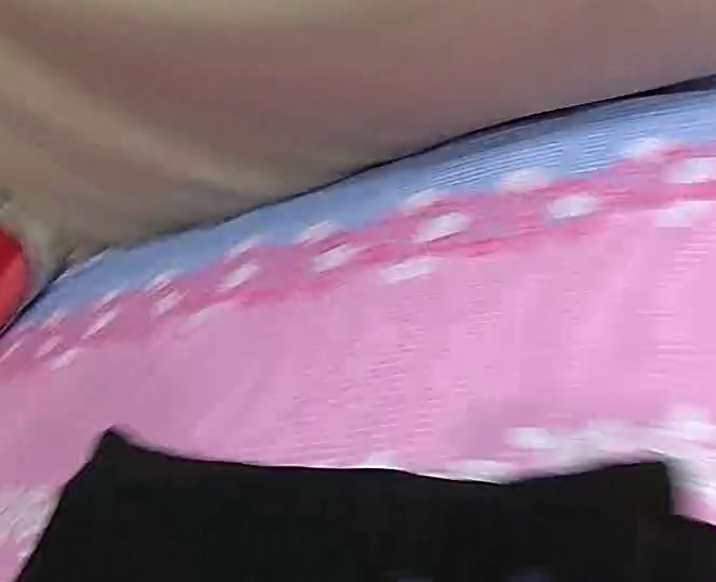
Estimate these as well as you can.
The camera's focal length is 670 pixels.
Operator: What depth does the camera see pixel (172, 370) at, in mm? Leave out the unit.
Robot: 509
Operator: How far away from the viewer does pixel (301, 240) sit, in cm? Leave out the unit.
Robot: 62.1
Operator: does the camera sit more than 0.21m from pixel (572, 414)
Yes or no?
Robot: yes
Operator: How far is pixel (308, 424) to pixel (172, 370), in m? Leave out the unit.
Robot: 0.183
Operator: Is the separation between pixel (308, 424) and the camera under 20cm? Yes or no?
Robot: no
